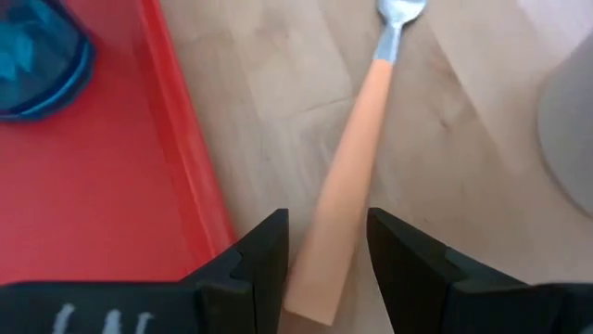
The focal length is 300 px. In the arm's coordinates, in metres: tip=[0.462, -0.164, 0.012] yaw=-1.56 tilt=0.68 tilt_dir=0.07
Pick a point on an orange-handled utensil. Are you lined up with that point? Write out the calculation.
Orange-handled utensil: pixel (347, 176)
Spot straight below the gripper: (327, 219)
Offset right in the picture ≈ 0.008 m
Offset up in the picture ≈ 0.017 m
Picture right, in the arm's axes = (cos(yaw), sin(yaw)) = (cos(-1.56), sin(-1.56)) = (0.011, -1.000)
Picture up, in the arm's axes = (-sin(yaw), cos(yaw)) = (1.000, 0.011)
Move = offset right · picture right + offset up · picture up = 0.008 · (0.011, -1.000) + 0.017 · (1.000, 0.011) = (0.017, -0.008) m
New position = tip + move = (0.462, -0.164) + (0.017, -0.008) = (0.479, -0.172) m
Distance to move = √(0.017² + (-0.008)²) = 0.019 m
Lined up (within 0.02 m)? 0.019 < 0.02, so yes
